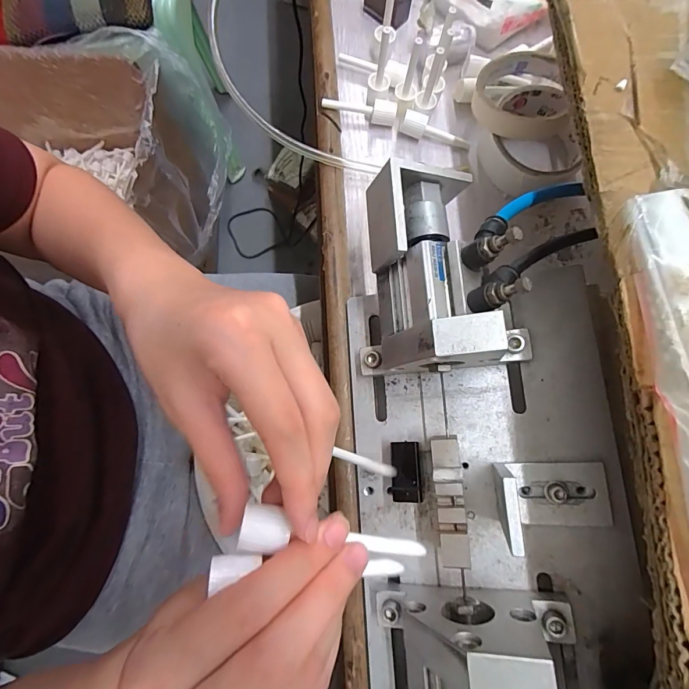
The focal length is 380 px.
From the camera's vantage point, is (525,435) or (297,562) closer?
(297,562)

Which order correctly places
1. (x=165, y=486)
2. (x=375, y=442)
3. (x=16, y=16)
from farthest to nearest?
(x=16, y=16), (x=165, y=486), (x=375, y=442)

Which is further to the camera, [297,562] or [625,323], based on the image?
[625,323]

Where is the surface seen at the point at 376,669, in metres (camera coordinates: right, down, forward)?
(0.020, 0.209, 0.244)

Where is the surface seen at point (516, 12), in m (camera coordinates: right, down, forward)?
(0.152, -0.293, 0.335)

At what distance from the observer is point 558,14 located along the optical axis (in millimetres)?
210

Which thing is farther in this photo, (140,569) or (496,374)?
(140,569)

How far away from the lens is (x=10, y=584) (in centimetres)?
24.5

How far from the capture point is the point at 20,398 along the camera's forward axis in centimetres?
24.1

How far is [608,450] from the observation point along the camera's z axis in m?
0.226

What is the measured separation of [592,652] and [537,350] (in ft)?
0.565

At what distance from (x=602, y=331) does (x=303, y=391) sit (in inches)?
8.53

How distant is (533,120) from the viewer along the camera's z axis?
29.1 cm

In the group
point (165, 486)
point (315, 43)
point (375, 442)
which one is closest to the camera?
point (375, 442)

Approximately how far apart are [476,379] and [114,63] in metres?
0.796

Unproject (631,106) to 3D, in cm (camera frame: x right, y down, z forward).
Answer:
(14.4, -11.9, 19.0)

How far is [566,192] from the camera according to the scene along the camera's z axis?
23.7 cm

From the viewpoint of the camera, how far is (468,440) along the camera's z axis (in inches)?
9.80

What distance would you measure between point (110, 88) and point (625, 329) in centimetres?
87.7

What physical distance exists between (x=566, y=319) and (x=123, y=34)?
0.831 meters

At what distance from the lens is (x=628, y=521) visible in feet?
0.703

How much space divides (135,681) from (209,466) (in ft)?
0.230

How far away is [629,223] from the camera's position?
16.8 centimetres
